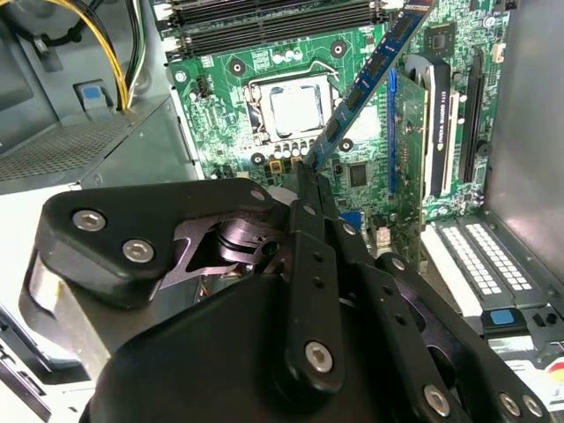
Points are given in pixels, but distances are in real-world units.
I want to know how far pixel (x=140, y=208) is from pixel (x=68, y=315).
My estimate is 2.8 cm.
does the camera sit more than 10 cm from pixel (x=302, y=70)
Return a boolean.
true
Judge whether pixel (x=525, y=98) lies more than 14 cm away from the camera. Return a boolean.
true
